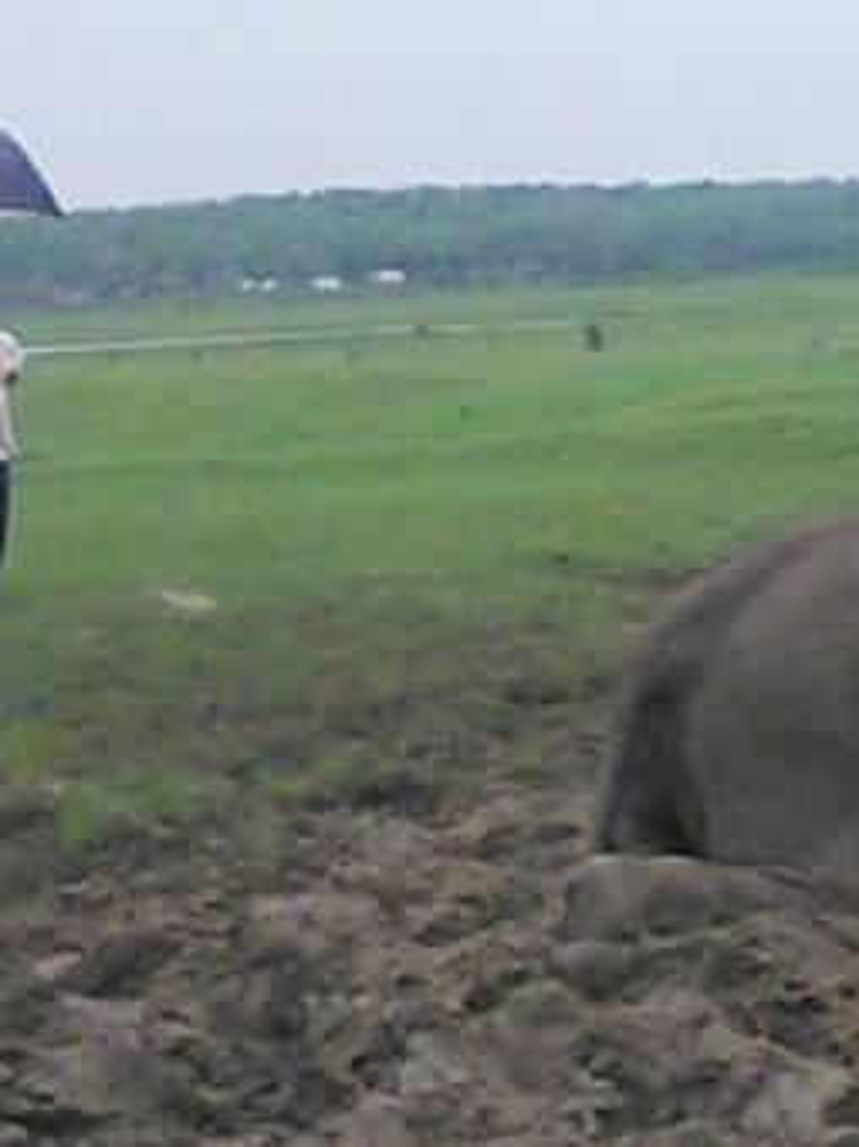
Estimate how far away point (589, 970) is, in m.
7.727
